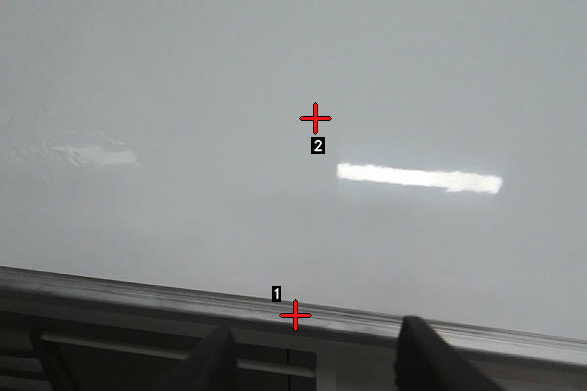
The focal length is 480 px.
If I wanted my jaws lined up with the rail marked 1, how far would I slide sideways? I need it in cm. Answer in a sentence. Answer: The horizontal offset in the image from the tool tip to the rail marked 1 is 1.5 cm to the left.
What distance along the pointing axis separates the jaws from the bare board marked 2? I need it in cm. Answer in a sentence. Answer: Looking down the gripper's axis, the fingertips are behind the bare board marked 2 by 26.6 cm.
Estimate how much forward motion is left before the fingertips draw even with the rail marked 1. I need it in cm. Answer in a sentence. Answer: The approach-axis offset between the TCP and the rail marked 1 is 23.0 cm.
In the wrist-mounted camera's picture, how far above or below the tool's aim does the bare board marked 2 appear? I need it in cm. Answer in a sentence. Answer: For the arm to point straight at the bare board marked 2, its up/down shift in the gripper's own frame is 2.0 cm up.
